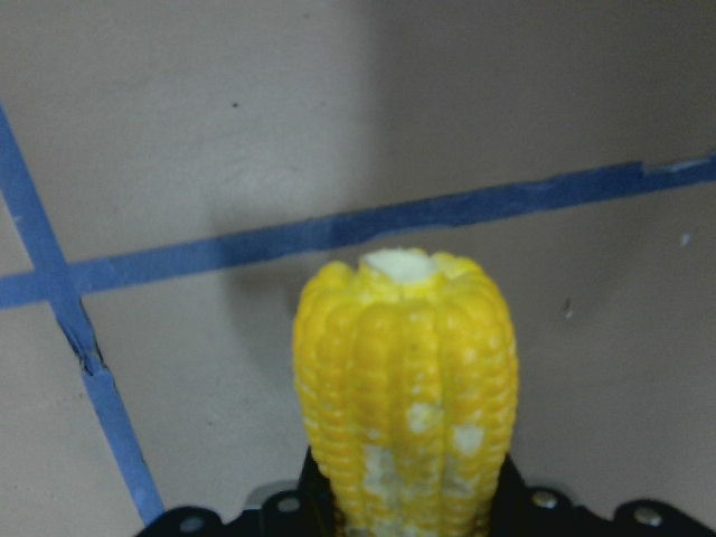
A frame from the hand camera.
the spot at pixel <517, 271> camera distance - 7 inches.
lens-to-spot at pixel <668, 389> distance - 8 inches.
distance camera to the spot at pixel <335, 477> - 5 inches.
